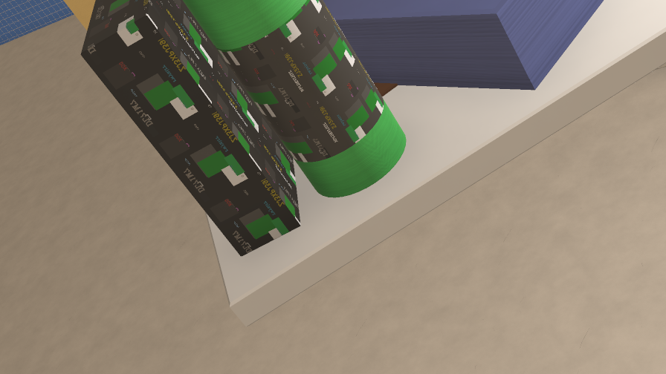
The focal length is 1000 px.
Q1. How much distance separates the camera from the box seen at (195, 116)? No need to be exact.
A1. 74 centimeters

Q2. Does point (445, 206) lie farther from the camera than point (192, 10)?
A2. yes

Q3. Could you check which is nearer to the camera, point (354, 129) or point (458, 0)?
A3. point (354, 129)

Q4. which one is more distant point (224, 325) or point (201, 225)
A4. point (201, 225)

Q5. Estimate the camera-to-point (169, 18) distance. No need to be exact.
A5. 74 centimeters

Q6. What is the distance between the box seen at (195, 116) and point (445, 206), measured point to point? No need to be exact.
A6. 154 centimeters

